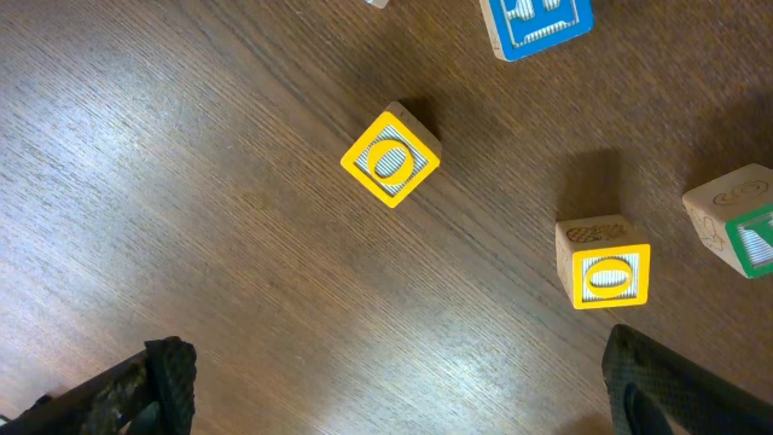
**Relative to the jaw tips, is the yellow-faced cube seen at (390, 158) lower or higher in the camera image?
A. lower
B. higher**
B. higher

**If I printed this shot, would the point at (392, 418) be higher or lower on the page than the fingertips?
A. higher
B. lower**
B. lower

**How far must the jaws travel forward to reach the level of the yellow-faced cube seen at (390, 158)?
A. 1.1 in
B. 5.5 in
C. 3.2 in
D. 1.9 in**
C. 3.2 in

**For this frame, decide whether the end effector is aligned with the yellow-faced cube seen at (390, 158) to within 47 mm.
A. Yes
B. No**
A. Yes

